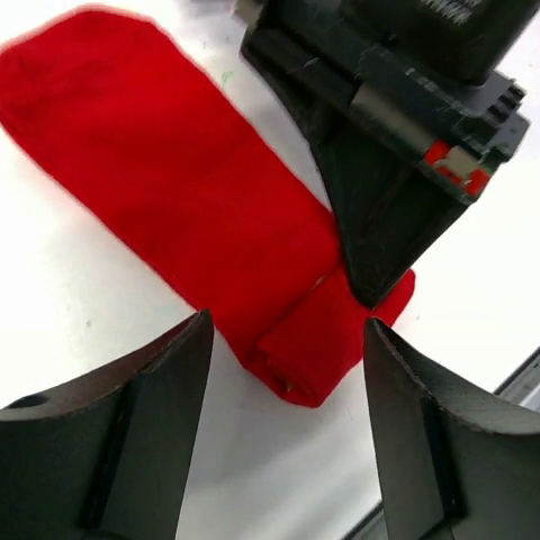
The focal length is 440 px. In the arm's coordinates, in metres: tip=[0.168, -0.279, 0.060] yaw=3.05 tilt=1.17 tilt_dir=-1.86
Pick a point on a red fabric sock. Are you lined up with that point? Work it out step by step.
Red fabric sock: pixel (95, 92)
Spot straight below the gripper: (243, 336)
Error right in the picture ≈ -0.071 m
Error up in the picture ≈ 0.095 m
Picture right, in the arm's axes = (cos(yaw), sin(yaw)) = (cos(3.05), sin(3.05)) = (-0.996, 0.091)
Picture up, in the arm's axes = (-sin(yaw), cos(yaw)) = (-0.091, -0.996)
Move = error right × picture right + error up × picture up = -0.071 × (-0.996, 0.091) + 0.095 × (-0.091, -0.996) = (0.062, -0.101) m
Target = tip + move = (0.168, -0.279) + (0.062, -0.101) = (0.230, -0.380) m
Distance to move = √(0.062² + (-0.101)²) = 0.119 m
Lined up (within 0.02 m)? 0.119 ≥ 0.02, so no
